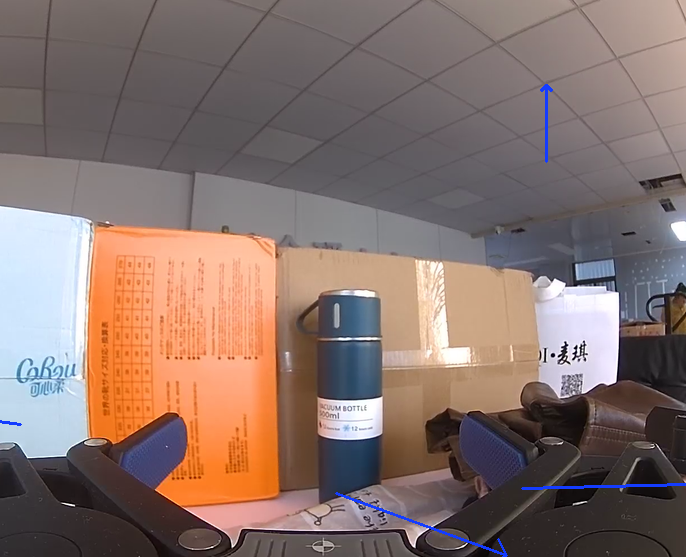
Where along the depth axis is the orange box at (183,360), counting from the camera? 39 cm
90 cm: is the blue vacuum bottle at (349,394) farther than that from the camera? No
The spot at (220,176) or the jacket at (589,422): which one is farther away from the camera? The spot at (220,176)
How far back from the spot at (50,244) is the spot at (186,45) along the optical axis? 181 cm
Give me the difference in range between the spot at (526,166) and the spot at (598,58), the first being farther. 172 cm
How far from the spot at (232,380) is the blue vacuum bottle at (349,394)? 12 cm
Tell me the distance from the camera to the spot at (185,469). 37 cm
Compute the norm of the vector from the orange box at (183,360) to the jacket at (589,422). 36 cm
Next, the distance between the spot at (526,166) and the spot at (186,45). 319 cm
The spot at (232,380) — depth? 41 cm
